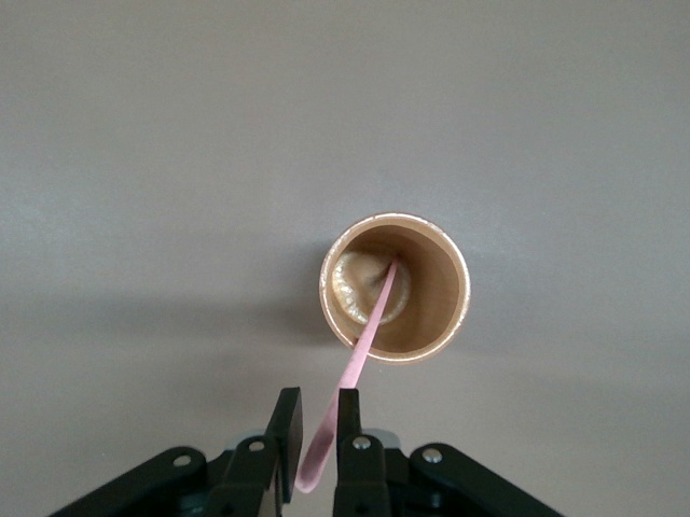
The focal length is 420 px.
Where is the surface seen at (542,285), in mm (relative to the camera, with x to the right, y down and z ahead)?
(162, 21, 344)

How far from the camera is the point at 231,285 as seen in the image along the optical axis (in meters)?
0.337

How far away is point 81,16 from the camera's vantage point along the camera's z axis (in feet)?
1.127

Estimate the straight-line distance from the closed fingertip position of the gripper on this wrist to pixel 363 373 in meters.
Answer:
0.178

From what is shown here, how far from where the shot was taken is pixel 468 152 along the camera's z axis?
1.142 ft

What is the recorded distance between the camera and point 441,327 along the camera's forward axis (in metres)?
0.227

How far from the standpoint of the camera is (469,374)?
0.339 meters

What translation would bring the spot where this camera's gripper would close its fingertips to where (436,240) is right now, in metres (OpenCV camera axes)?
(0.058, -0.070, 0.057)

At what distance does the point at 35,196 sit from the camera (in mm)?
335

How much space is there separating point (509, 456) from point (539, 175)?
234 mm

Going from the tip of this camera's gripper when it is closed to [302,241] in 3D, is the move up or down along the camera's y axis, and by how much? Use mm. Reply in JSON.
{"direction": "up", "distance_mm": 75}

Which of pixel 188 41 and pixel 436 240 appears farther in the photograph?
pixel 188 41

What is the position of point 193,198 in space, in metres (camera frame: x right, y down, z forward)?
(-0.126, -0.050, 0.339)

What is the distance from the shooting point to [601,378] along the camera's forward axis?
34.2 centimetres

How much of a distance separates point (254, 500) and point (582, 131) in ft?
1.245

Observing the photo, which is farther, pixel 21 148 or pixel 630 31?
pixel 630 31

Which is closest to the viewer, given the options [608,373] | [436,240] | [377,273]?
[436,240]

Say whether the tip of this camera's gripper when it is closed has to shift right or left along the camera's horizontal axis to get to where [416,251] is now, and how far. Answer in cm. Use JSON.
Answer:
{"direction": "right", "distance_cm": 5.6}

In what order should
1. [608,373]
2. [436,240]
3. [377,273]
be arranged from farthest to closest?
1. [608,373]
2. [377,273]
3. [436,240]

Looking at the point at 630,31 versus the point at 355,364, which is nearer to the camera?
the point at 355,364

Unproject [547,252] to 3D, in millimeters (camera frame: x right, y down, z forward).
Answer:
(166, -6, 346)

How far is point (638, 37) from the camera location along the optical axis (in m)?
0.359

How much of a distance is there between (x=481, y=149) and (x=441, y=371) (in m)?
0.187

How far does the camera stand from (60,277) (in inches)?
13.11

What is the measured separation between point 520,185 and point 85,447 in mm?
411

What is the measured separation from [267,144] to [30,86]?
200mm

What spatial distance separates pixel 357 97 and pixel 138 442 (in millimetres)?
331
